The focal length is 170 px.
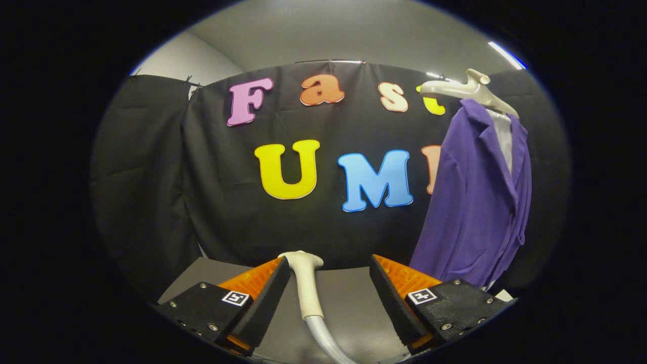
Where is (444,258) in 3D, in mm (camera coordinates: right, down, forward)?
(231, 159, 239)

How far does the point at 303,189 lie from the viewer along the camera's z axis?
730mm

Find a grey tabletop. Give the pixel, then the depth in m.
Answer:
[354,303], 0.232 m

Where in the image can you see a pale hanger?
(470, 88)

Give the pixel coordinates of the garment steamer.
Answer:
[307,288]

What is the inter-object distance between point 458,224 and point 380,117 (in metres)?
0.68

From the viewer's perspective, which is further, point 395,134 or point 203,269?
point 395,134

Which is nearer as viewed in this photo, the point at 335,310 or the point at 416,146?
the point at 335,310

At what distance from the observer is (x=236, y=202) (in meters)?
0.70

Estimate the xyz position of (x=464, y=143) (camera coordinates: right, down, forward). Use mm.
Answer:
(240, -90, 207)

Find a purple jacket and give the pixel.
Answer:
(475, 202)

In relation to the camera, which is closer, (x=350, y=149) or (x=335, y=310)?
(x=335, y=310)

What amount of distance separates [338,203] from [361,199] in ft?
0.36

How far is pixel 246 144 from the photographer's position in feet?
2.24

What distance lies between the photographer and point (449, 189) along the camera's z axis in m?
0.24

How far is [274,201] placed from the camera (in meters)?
0.72

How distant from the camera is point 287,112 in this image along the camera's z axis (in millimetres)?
694

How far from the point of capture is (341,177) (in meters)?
0.74

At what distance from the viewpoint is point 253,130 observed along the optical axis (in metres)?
0.68

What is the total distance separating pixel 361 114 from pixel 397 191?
0.46 metres

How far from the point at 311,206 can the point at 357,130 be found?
0.46 metres
